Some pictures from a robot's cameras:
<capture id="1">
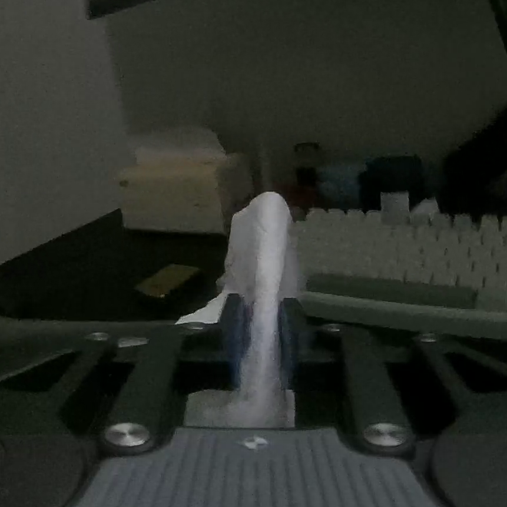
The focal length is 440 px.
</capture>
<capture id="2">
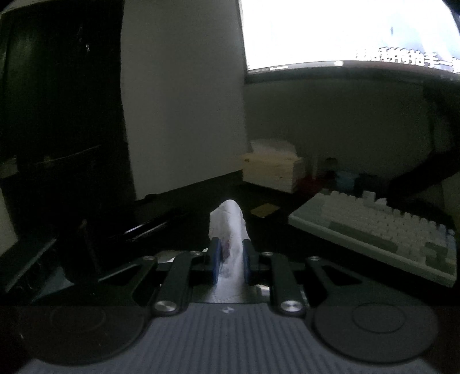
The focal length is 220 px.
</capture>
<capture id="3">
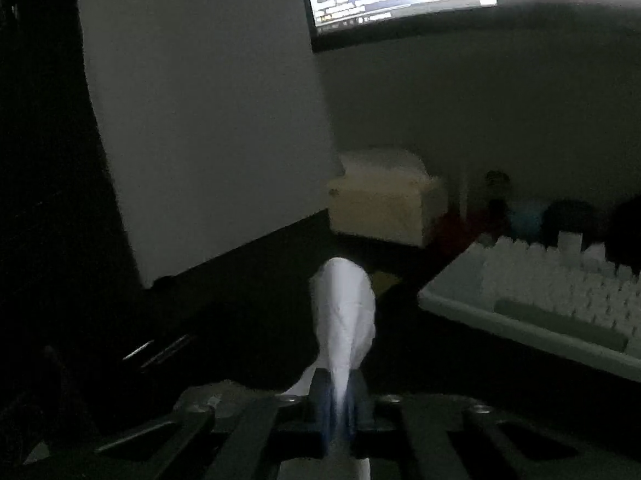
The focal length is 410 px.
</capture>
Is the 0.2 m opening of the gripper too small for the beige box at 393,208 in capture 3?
nope
